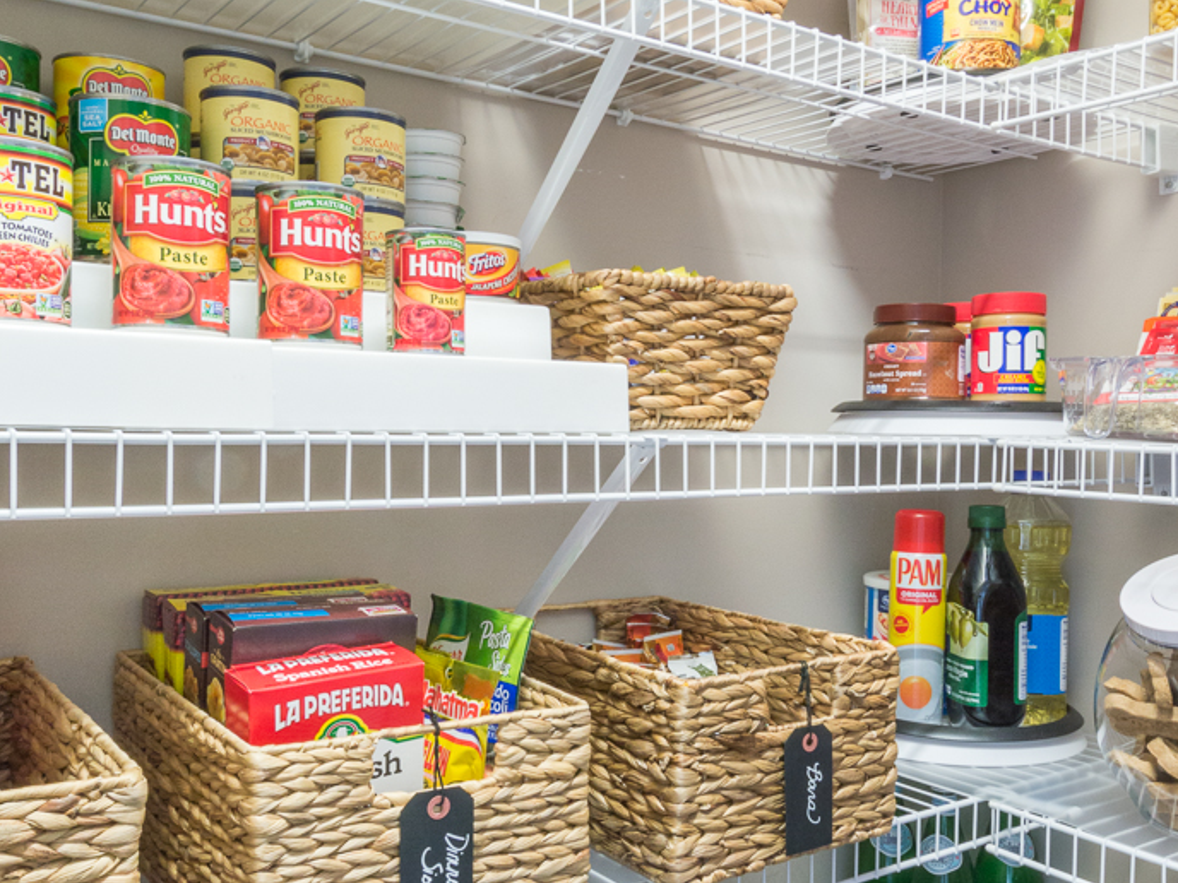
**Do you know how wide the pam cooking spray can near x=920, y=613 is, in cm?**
Close to 5.7 cm.

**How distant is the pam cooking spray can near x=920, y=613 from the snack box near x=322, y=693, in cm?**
About 72.2 cm.

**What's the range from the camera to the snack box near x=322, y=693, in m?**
0.961 m from the camera.

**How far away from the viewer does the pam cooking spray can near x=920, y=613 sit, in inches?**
58.7 in or so.

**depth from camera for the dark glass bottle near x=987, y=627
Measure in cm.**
The dark glass bottle near x=987, y=627 sits about 147.7 cm away.

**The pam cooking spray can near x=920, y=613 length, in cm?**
Around 21.8 cm long.

